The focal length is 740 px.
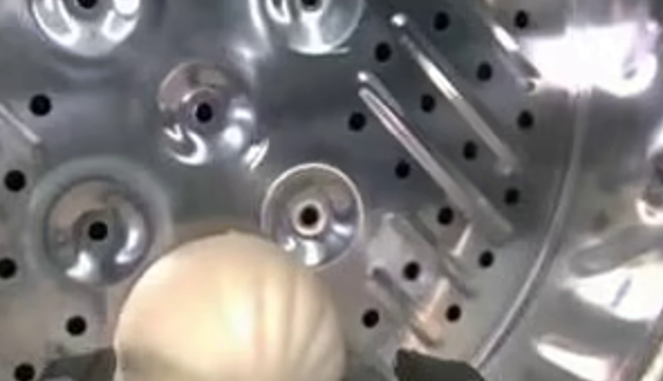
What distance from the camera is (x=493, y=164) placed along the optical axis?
277mm

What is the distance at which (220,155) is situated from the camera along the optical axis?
24.4 cm

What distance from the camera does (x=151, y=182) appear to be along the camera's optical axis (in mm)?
237

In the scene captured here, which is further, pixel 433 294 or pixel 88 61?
pixel 433 294

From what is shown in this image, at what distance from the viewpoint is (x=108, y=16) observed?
8.80 inches

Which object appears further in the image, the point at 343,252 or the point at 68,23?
the point at 343,252

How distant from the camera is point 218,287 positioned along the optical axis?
23.8 centimetres

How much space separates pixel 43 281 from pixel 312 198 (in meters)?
0.095

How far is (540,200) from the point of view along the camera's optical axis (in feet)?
0.921

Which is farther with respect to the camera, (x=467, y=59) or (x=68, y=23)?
(x=467, y=59)

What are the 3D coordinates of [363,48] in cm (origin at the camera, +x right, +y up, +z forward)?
(1.0, 4.9, 25.7)

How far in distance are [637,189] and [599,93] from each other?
3.7 centimetres

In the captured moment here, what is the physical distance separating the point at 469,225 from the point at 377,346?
5.6 cm

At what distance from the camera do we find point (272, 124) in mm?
249

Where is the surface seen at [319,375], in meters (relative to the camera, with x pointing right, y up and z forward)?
(-0.005, -0.059, 0.236)

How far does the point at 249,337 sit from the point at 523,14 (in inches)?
5.90

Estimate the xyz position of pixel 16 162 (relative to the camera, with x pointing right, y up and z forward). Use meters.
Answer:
(-0.099, 0.009, 0.219)

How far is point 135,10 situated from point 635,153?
171mm

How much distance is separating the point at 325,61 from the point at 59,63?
89 millimetres

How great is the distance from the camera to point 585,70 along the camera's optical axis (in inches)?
10.77

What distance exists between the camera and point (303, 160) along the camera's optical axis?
0.255 meters

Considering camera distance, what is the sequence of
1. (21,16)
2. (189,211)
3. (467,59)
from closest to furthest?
(21,16)
(189,211)
(467,59)

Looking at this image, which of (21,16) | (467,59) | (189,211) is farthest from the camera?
(467,59)
